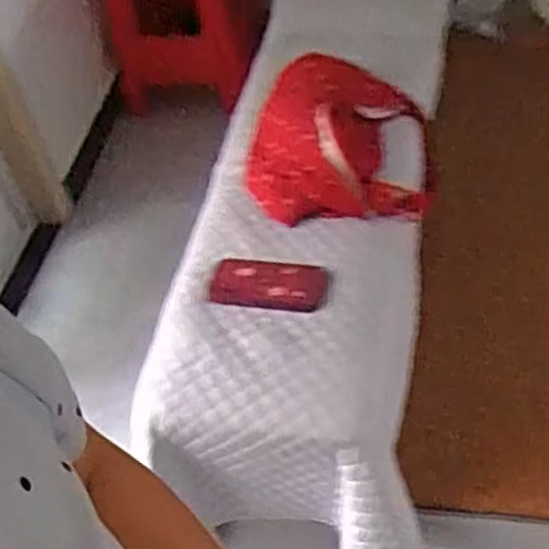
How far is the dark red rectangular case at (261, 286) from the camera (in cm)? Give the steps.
Edges: (209, 280), (328, 292)
Real size ~ 16.5 cm
Size in pixels = sqrt((328 - 209)**2 + (292 - 280)**2) = 120 px
Focal length ~ 790 px
Depth = focal length * real size / size in pixels = 790 * 16.5 / 120 = 108.6 cm
